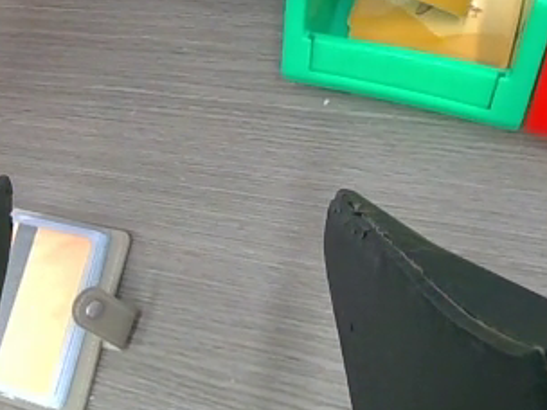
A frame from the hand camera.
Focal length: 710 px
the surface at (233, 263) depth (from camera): 382 mm.
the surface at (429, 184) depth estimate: 377 mm.
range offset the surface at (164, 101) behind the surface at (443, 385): 318 mm.
